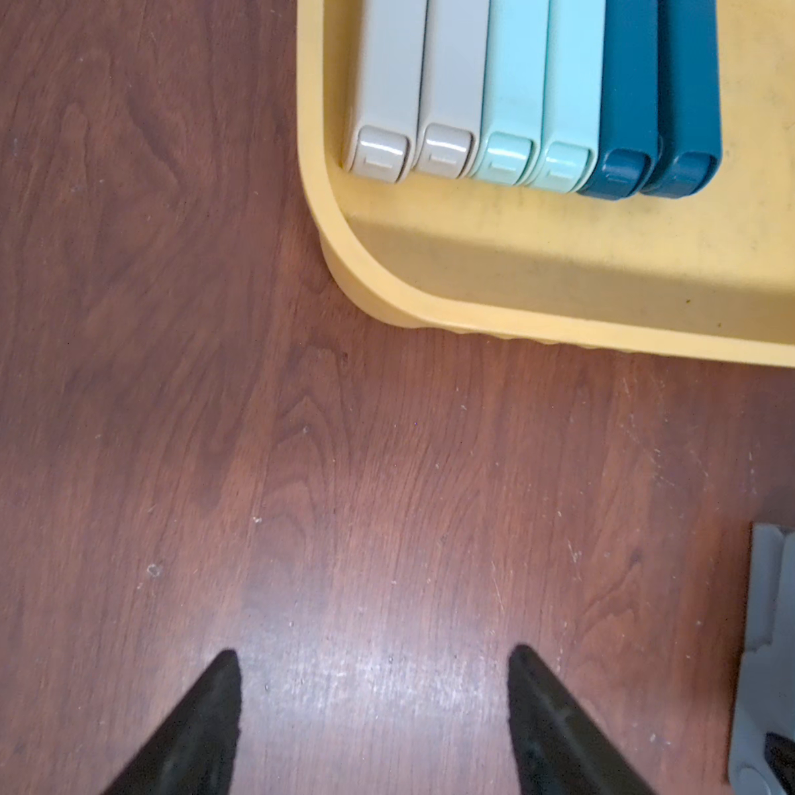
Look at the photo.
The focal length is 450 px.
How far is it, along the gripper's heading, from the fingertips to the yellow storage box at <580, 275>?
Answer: 6.8 in
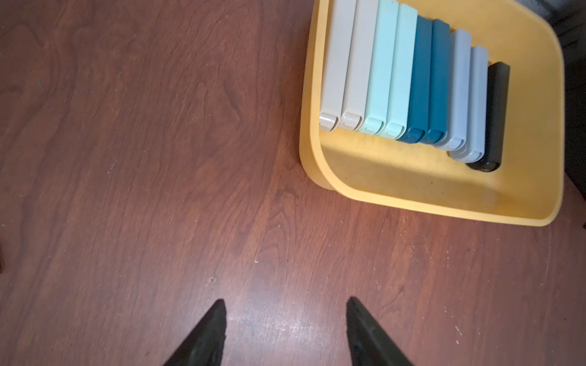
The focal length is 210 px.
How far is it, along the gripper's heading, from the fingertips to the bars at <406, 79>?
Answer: 7.9 in
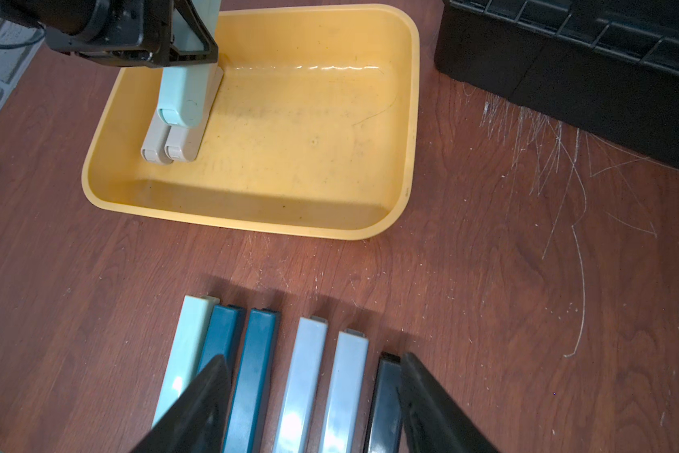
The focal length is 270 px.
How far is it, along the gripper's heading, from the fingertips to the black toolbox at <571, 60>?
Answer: 8.2 in
